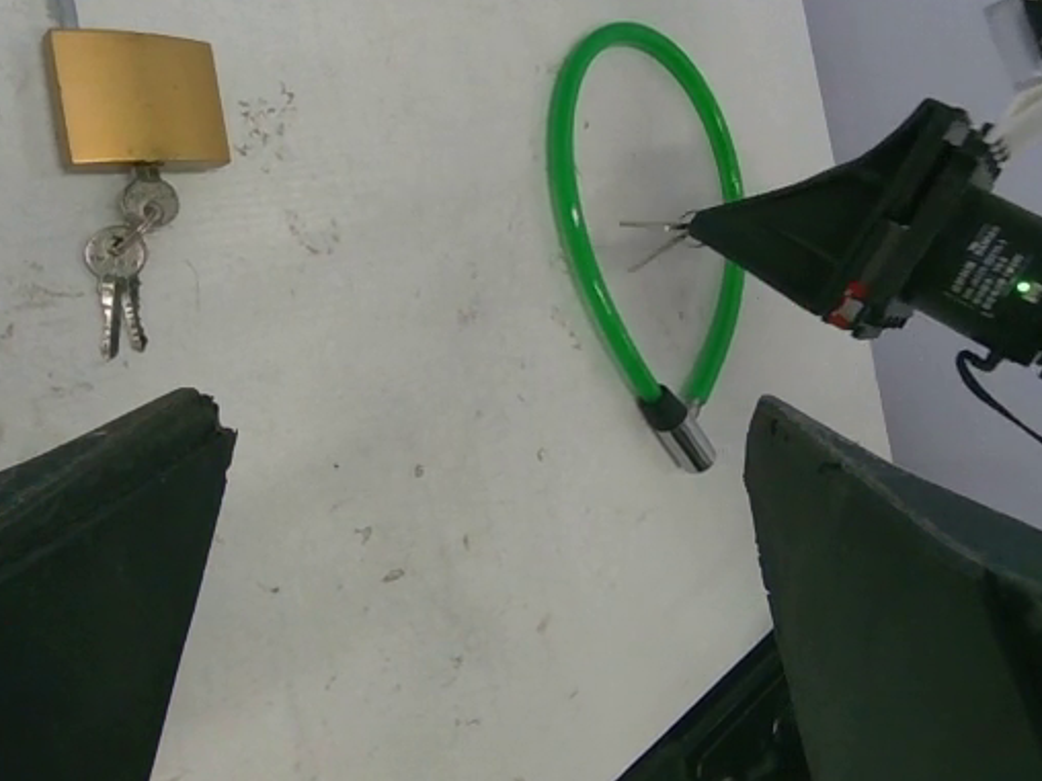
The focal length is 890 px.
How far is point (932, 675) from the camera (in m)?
0.080
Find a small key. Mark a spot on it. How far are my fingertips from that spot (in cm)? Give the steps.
Where the fingertips would meet: at (477, 409), depth ≈ 14.9 cm
Small key: at (117, 251), depth ≈ 30.3 cm
Ahead = object depth - fingertip depth = 30.3 - 14.9 = 15.4 cm
Right of the fingertips ≈ -12.9 cm
Down from the fingertips ≈ -3.6 cm
Total distance = √(ahead² + right² + down²) = √(15.4² + (-12.9)² + (-3.6)²) = 20.4 cm
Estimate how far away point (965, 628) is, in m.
0.075
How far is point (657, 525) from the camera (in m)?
0.505
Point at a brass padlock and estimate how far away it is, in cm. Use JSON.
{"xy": [134, 91], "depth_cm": 30.0}
